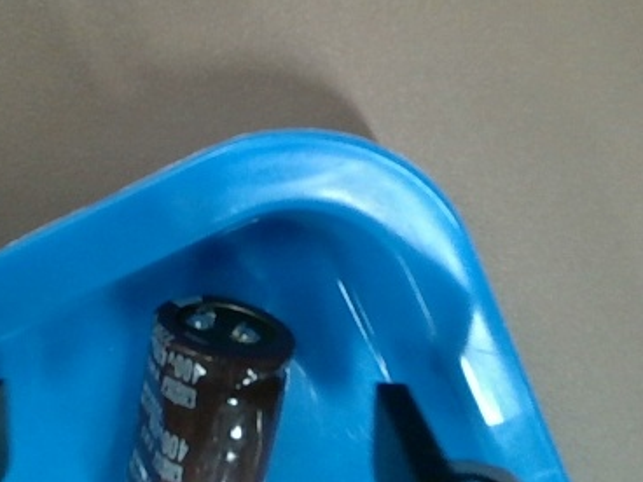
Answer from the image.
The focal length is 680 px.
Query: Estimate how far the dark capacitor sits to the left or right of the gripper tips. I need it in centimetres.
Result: Right: 0.4cm
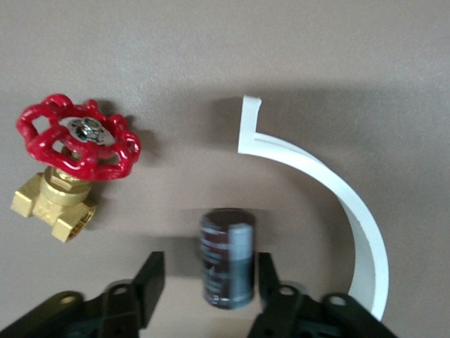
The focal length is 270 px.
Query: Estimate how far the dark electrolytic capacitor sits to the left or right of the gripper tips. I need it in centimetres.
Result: Right: 1.0cm
